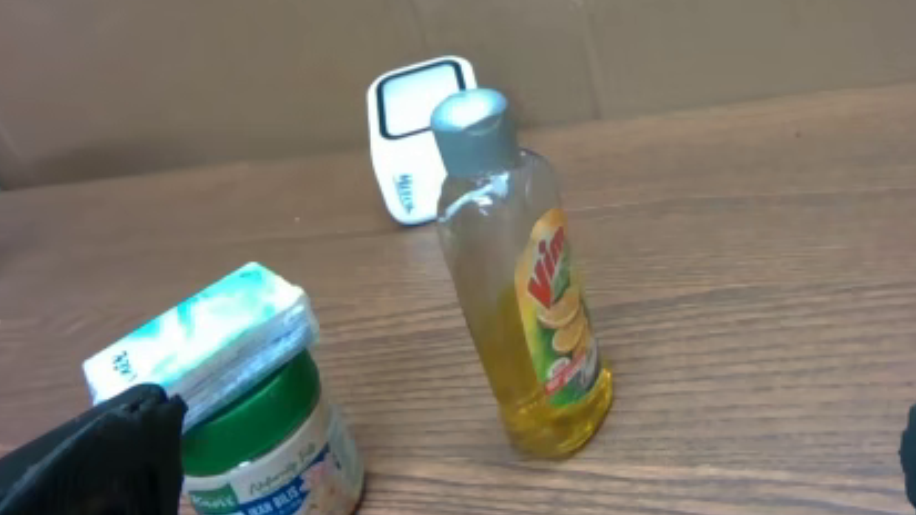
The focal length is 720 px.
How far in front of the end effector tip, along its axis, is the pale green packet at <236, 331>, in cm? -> roughly 14.7 cm
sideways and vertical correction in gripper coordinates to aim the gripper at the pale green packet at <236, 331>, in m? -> left: 0.124 m, down: 0.100 m
